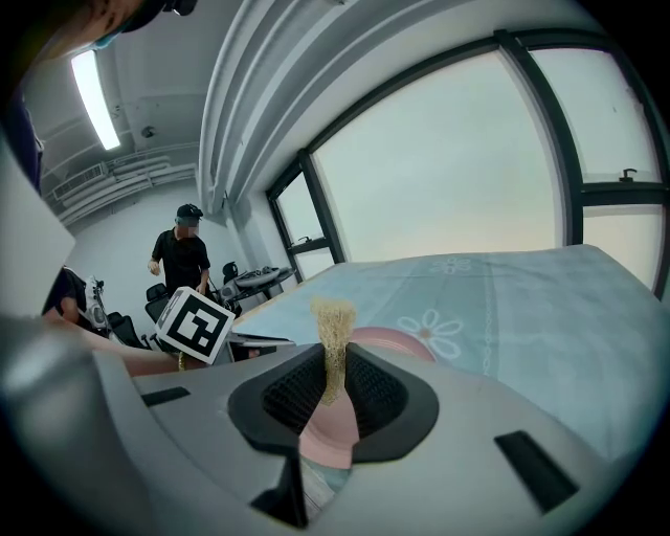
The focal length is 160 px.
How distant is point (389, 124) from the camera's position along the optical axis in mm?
778

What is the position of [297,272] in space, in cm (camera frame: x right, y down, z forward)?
(-52.5, 11.6, 220.7)

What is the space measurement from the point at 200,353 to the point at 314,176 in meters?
1.505

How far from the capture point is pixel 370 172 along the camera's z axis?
1024 millimetres

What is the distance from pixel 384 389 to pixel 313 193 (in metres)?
1.501

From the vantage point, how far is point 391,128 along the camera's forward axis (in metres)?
0.787

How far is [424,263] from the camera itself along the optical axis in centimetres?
62.7

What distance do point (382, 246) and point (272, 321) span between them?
0.954 meters

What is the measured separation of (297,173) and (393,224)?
3.610 feet

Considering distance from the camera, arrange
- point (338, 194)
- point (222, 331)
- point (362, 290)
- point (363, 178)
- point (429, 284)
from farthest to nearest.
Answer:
point (338, 194), point (363, 178), point (362, 290), point (429, 284), point (222, 331)

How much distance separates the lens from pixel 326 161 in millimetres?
1241

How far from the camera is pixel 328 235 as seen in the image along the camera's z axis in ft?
4.730

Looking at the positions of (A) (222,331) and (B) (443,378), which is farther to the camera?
(A) (222,331)

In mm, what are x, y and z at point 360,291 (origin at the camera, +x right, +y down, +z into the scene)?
(98, 103, 589)

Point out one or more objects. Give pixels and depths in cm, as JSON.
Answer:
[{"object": "sponge", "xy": [335, 335], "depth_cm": 10.2}, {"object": "plate", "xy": [393, 339], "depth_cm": 28.1}]

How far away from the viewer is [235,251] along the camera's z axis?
242.2cm

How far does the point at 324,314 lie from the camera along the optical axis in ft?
0.350

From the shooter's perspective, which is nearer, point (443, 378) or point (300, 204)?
point (443, 378)
